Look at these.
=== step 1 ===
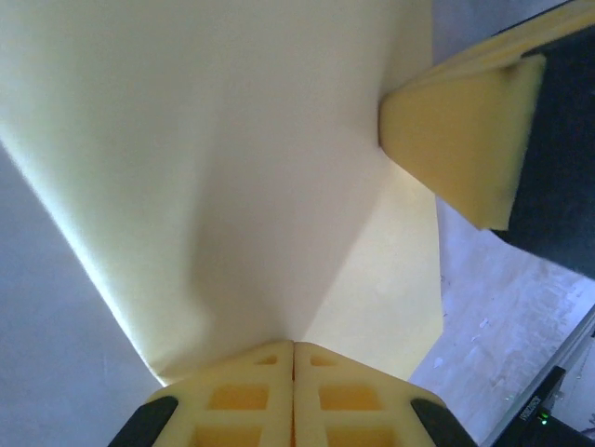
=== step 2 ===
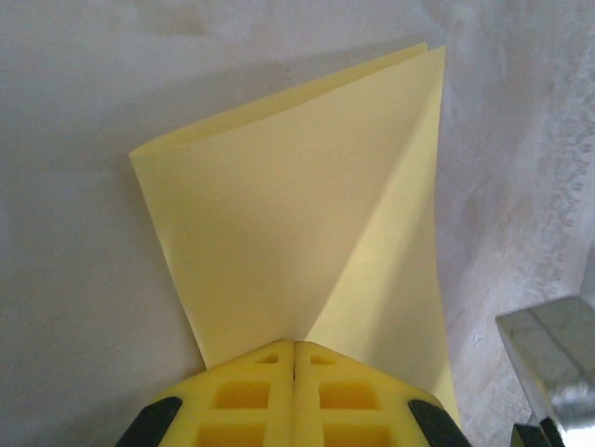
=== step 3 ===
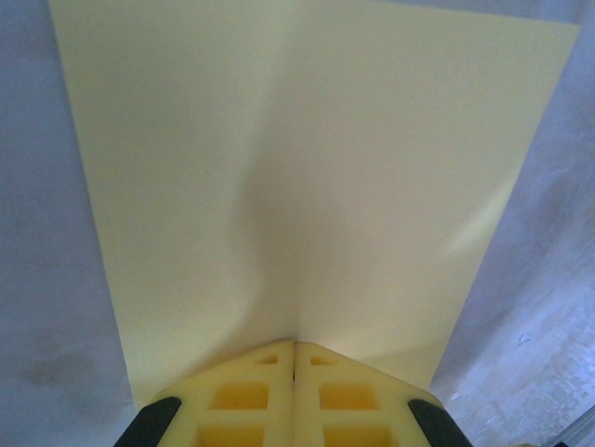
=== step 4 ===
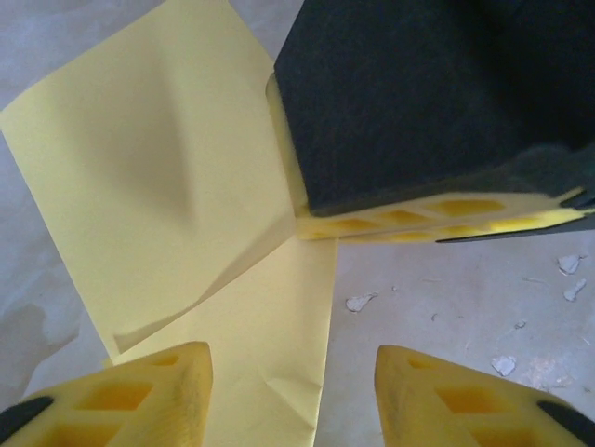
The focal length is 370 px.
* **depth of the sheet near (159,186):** 12.8 centimeters
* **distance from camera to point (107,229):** 12.8 centimeters
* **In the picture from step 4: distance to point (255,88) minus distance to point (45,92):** -2.3 centimeters
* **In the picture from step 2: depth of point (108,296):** 6.0 centimeters
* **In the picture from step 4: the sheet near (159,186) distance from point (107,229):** 2.4 centimeters
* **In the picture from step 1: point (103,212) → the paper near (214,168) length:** 2.1 centimeters
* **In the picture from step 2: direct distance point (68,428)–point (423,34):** 12.9 centimeters
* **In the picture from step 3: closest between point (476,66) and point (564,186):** point (476,66)
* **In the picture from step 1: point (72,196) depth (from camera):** 5.5 centimeters
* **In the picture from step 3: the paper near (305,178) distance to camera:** 7.1 centimeters
